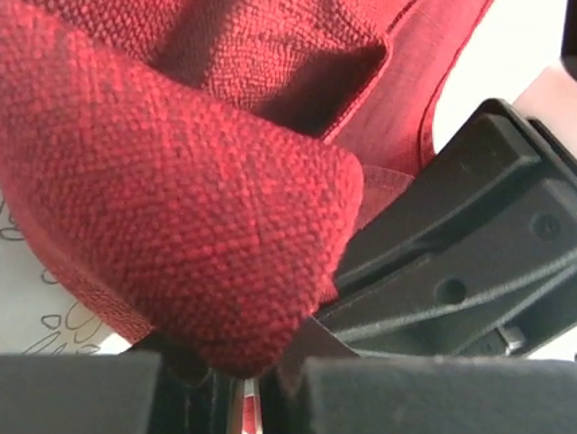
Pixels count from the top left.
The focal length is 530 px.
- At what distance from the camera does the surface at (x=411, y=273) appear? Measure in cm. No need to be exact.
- 17 centimetres.
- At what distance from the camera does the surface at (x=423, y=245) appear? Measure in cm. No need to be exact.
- 18 centimetres.
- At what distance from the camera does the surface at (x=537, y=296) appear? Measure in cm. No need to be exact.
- 17 centimetres.
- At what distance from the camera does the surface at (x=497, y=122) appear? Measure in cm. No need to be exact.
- 17 centimetres.
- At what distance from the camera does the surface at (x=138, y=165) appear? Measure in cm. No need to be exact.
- 6 centimetres.
